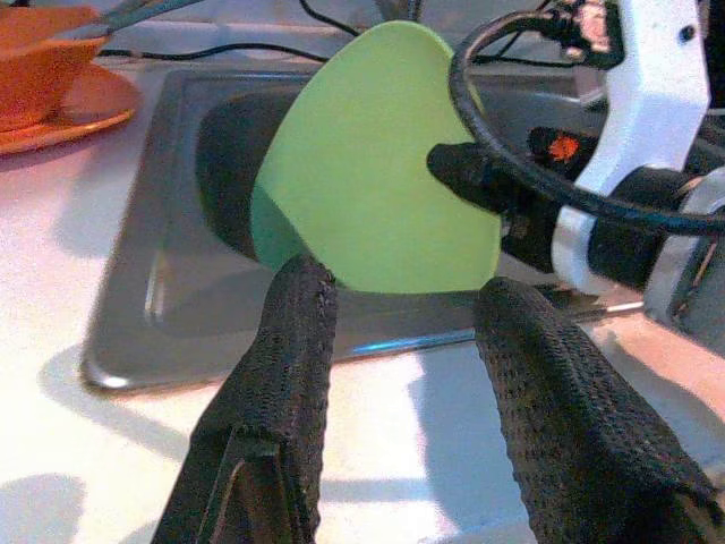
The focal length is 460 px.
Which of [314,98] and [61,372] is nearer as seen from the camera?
[61,372]

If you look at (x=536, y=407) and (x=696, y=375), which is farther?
(x=696, y=375)

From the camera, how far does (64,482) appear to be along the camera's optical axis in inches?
5.22

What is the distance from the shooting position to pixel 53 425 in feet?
0.475

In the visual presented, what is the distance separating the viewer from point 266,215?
30.7cm

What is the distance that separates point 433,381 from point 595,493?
0.376ft

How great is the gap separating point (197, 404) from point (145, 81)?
0.373 m

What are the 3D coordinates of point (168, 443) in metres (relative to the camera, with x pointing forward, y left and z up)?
(0.144, 0.062, -0.053)

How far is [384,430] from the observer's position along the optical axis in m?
0.156

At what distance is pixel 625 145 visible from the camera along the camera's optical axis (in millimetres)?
163

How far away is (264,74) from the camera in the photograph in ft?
1.516

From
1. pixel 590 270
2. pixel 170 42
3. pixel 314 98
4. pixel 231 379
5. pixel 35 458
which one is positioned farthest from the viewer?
pixel 170 42

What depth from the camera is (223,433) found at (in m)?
0.060

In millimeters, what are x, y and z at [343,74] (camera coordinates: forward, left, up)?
(288, 12, 129)

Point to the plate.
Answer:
[374, 171]

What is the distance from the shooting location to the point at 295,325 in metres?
0.077

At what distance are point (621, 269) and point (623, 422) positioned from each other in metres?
0.126

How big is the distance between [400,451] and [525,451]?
0.083m
